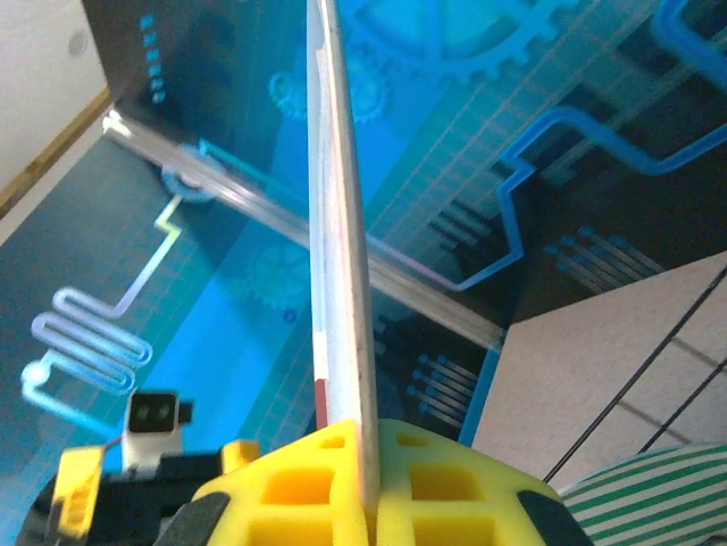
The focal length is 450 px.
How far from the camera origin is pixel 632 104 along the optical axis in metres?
0.451

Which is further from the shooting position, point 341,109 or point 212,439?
point 212,439

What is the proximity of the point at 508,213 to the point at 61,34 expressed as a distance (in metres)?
2.374

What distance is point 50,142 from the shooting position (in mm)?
2412

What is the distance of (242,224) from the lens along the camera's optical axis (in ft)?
3.044

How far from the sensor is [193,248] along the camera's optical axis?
88.2 centimetres

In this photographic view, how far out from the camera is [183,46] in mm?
665

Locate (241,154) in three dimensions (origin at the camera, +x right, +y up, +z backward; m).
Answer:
(-0.236, 0.235, -0.847)

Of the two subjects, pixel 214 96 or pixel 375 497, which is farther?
pixel 214 96

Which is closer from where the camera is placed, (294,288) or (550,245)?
(550,245)

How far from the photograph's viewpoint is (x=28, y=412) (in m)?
0.722

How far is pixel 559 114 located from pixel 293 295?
1.969 feet

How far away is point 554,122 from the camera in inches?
19.98

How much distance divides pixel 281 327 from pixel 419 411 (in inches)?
13.21

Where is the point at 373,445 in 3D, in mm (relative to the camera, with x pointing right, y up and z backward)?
(1, -26, -69)

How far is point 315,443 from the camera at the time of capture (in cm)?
7.8

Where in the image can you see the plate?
(339,228)

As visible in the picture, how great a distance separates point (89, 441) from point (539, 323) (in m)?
0.830
